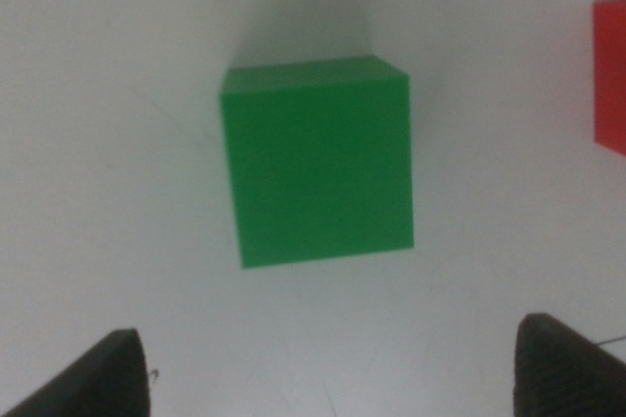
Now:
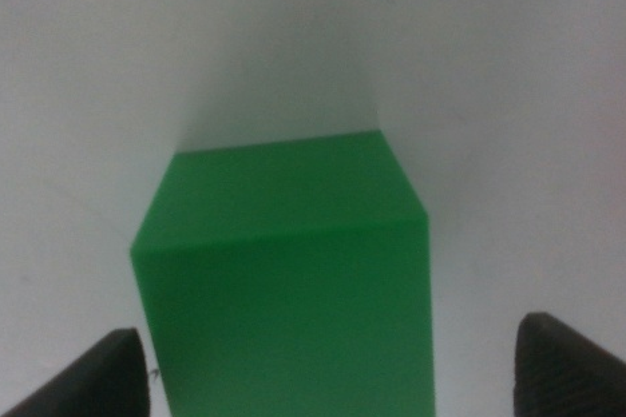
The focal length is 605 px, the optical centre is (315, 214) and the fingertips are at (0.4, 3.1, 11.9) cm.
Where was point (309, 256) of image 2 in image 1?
[328, 104]
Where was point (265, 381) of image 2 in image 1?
[296, 194]
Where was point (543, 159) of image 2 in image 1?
[489, 81]
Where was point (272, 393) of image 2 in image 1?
[300, 203]
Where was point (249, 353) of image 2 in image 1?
[286, 173]
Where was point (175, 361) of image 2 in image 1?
[244, 173]
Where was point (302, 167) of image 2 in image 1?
[321, 70]
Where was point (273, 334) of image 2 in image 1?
[303, 159]
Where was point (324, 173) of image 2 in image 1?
[336, 71]
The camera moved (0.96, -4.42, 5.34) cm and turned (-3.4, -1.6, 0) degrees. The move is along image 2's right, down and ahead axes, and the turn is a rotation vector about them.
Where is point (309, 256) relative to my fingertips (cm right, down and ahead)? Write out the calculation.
Same point in image 1: (328, 104)
Lens distortion: small
Without the rotation = (328, 104) rotated by (3.4, 1.6, 0) degrees = (345, 66)
Disparity in y = 66 - 256 = -190 px
Pixels from centre = 66 - 214 = -148 px
Depth = (focal length · move down - pixels from centre · move ahead) / disparity = (605 · (-4.42) - (-148) · 5.34) / (-190) = (-2674.1 - (-790.32)) / (-190) = -1883.78 / (-190) = 9.9 cm
Right of the camera = (x - centre x) · depth / focal length = (309 - 315) · 9.9 / 605 = -0.1 cm
Down from the camera = (y - centre y) · depth / focal length = (256 - 214) · 9.9 / 605 = 0.7 cm
From the fingertips = (right, down, depth) - fingertips = (-0.1, 0.7, 9.9) - (0.4, 3.1, 11.9) = (-0.5, -2.4, -2.0) cm
Would closing now pinch that exact spot? no
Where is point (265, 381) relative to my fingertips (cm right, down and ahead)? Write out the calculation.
Same point in image 1: (296, 194)
Lens distortion: small
Without the rotation = (296, 194) rotated by (3.4, 1.6, 0) degrees = (313, 158)
Disparity in y = 158 - 381 = -223 px
Pixels from centre = 158 - 214 = -56 px
Depth = (focal length · move down - pixels from centre · move ahead) / disparity = (605 · (-4.42) - (-56) · 5.34) / (-223) = (-2674.1 - (-299.04)) / (-223) = -2375.06 / (-223) = 10.7 cm
Right of the camera = (x - centre x) · depth / focal length = (265 - 315) · 10.7 / 605 = -0.9 cm
Down from the camera = (y - centre y) · depth / focal length = (381 - 214) · 10.7 / 605 = 3.0 cm
From the fingertips = (right, down, depth) - fingertips = (-0.9, 3.0, 10.7) - (0.4, 3.1, 11.9) = (-1.3, -0.1, -1.2) cm
Would closing now pinch that exact spot? yes
